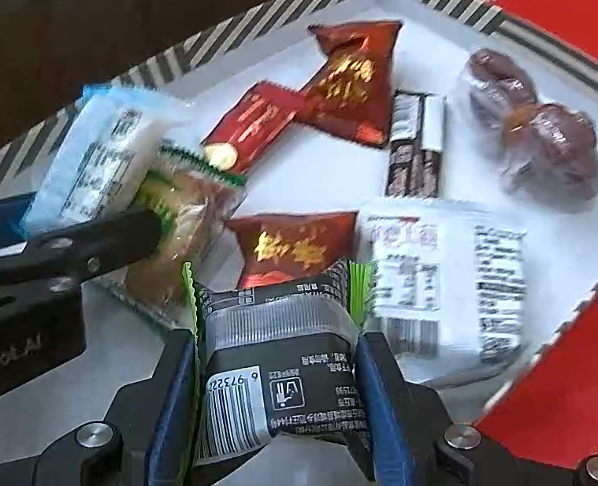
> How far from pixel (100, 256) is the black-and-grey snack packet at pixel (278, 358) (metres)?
around 0.072 metres
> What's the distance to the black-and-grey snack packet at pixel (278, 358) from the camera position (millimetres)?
around 104 millimetres
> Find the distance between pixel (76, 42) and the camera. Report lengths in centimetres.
around 36.0 centimetres
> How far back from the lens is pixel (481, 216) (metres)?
around 0.166 metres
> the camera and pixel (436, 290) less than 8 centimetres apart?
no
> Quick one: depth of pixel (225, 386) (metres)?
around 0.102 metres
